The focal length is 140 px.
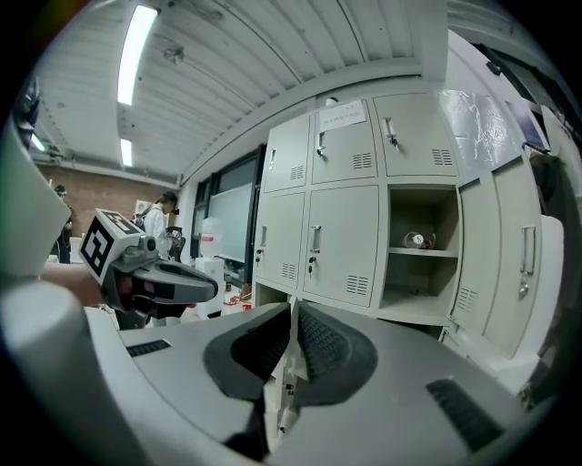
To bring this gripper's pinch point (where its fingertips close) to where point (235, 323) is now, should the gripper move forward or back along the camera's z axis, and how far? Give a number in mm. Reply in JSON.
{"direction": "back", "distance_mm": 38}

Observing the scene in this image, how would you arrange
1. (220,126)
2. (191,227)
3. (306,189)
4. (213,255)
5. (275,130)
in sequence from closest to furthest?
1. (306,189)
2. (275,130)
3. (213,255)
4. (220,126)
5. (191,227)

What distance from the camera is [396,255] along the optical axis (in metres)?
0.68

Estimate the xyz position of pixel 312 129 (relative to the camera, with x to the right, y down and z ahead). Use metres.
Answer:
(0.093, -0.523, 0.588)

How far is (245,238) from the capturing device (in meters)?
2.08

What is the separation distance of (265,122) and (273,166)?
55.52 inches

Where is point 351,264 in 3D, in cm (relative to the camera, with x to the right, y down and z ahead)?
(20.2, 10.5, 45.6)

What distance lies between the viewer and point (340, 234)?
0.49 m

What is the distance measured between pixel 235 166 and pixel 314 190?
2623 mm

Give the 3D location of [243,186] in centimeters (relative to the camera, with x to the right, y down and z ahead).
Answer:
(-87.8, -84.0, 224.5)

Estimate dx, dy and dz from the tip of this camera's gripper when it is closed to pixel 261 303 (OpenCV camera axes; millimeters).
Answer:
(-182, 352, 640)

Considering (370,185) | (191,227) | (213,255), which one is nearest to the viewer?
(370,185)

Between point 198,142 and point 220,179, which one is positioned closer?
point 198,142

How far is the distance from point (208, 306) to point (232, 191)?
199.1cm

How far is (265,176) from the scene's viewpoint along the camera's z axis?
743 mm

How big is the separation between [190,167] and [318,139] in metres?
4.18

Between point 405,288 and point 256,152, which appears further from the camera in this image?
point 256,152

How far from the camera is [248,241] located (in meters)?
1.86

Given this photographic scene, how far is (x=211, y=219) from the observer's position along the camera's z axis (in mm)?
1619

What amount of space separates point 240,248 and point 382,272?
2.08 metres

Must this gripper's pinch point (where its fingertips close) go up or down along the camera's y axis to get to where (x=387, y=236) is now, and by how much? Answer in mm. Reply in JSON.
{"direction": "up", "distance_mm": 47}

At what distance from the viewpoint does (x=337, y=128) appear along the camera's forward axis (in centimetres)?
51.4

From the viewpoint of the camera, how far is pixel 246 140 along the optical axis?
1859 mm

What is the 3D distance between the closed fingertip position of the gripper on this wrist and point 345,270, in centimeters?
41.3

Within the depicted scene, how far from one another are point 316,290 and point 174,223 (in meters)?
5.15

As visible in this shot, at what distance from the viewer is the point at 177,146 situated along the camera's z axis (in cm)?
223.6
